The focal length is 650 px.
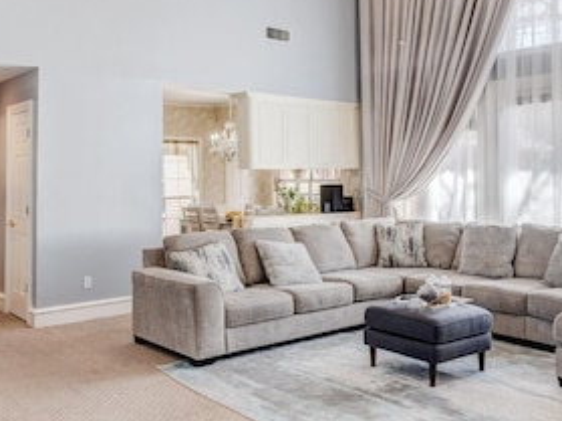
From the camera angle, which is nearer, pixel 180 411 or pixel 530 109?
pixel 180 411

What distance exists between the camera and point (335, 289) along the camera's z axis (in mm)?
5506

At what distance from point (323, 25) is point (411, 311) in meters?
4.92

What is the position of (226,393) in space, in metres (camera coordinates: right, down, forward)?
(-0.32, 1.13, 4.18)

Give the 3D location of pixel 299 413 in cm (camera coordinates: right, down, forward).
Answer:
(12, 115, 378)

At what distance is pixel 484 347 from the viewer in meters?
4.36

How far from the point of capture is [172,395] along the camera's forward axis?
4.17 meters

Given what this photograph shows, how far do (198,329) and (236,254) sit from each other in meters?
1.14

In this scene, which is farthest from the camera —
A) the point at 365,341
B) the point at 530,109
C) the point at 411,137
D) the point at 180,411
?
the point at 411,137

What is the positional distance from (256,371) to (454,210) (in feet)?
12.0

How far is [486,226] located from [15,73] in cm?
476

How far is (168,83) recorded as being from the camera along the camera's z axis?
22.9 ft

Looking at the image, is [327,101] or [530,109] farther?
[327,101]

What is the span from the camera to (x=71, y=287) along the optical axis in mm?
6434

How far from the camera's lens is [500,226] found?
6.07m

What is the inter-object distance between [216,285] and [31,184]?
8.27 ft

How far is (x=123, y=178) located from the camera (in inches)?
264

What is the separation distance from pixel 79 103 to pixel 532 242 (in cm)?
444

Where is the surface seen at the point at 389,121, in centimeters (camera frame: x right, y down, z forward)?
(137, -111, 798)

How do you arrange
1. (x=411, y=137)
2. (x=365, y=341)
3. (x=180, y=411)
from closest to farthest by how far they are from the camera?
1. (x=180, y=411)
2. (x=365, y=341)
3. (x=411, y=137)

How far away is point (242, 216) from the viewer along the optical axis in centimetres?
788

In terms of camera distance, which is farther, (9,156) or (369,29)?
(369,29)

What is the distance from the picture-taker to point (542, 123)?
6288mm
